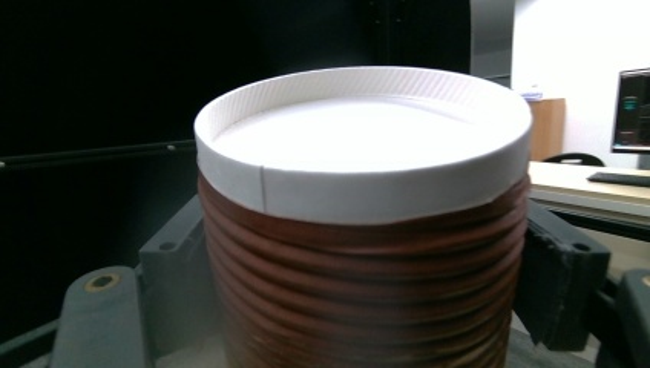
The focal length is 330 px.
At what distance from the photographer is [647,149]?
1378mm

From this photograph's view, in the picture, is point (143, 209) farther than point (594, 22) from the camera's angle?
No

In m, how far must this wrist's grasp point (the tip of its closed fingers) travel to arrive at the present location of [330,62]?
1.398

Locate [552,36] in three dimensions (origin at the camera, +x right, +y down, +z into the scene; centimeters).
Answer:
(254.1, -164.3, 368.2)

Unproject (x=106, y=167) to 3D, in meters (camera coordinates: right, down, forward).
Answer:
(-0.727, -0.052, 1.105)

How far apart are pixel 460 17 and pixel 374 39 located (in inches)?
13.15

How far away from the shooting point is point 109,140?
3.623 ft

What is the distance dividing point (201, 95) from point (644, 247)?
1.683 meters

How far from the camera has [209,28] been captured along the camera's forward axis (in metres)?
1.193

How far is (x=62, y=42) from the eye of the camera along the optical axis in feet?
3.266

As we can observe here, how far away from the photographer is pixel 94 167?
108.8 cm

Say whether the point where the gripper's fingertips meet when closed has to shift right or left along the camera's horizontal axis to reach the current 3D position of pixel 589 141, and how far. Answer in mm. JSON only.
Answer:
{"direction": "right", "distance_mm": 2798}

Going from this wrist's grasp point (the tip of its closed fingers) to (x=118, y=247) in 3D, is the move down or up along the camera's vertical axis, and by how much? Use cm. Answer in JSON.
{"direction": "down", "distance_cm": 21.7}

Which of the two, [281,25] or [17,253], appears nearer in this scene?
[17,253]

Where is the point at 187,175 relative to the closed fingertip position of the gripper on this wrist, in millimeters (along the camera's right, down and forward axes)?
(-520, -36, 1131)

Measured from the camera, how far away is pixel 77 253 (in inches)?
42.78

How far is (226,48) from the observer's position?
123.4cm

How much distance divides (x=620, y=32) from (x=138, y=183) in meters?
4.259

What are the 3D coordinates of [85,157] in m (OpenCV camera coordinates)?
(-0.773, -0.085, 1.068)

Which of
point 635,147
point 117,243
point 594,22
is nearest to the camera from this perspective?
point 117,243

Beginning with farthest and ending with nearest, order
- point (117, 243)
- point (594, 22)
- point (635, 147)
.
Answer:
1. point (594, 22)
2. point (635, 147)
3. point (117, 243)

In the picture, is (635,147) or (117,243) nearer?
(117,243)

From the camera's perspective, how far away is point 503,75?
14.230 feet

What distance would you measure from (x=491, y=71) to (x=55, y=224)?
4.788m

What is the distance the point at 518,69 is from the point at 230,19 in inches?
158.54

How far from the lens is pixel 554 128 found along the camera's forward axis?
3.641m

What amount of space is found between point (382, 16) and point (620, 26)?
3.288 metres
